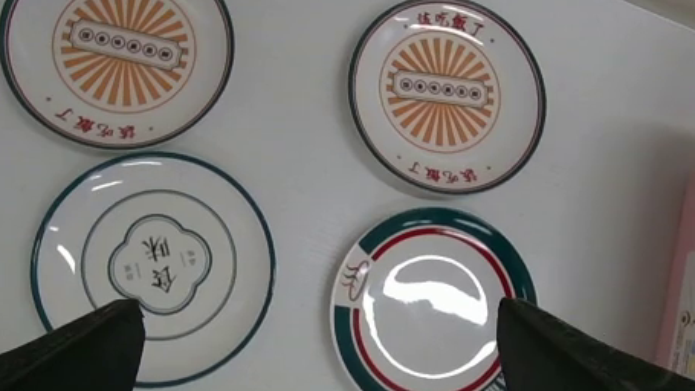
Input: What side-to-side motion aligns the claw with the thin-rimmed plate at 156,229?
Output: left 5.4 inches
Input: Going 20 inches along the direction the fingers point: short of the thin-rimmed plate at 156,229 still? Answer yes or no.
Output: no
